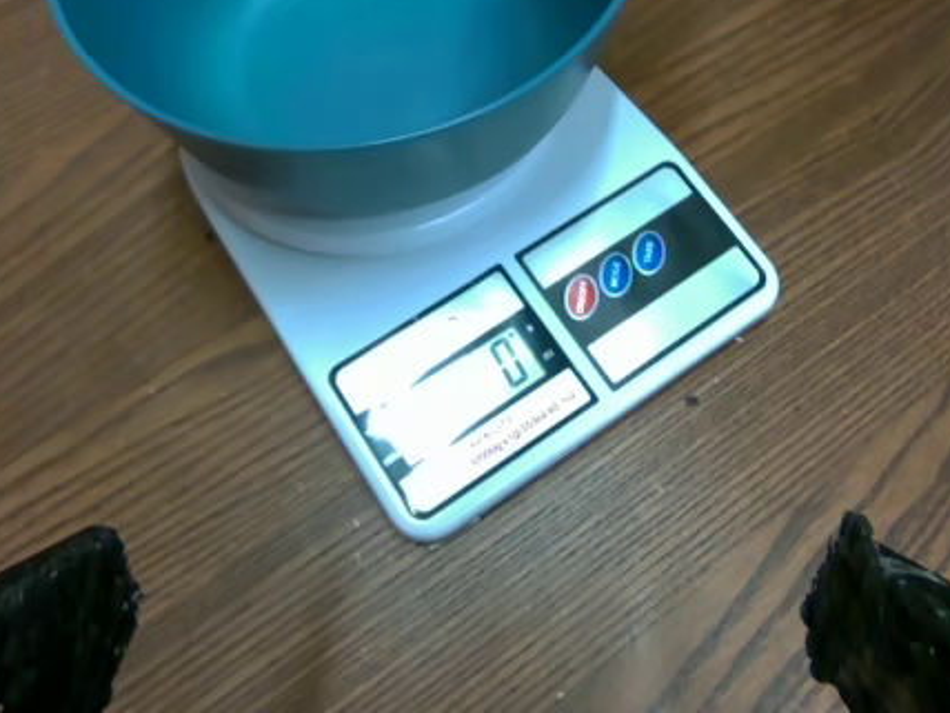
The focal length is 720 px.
Is the TARE button at (649, 247) left or right of the gripper, and by how much? Report lengths in cm.
=> right by 5.6
how far to the scale at (487, 316) from the fingertips
Report lengths in cm.
=> 14.6
How far must the jaws travel forward to reach the level of the TARE button at (649, 247)? Report lengths in cm.
=> 16.1
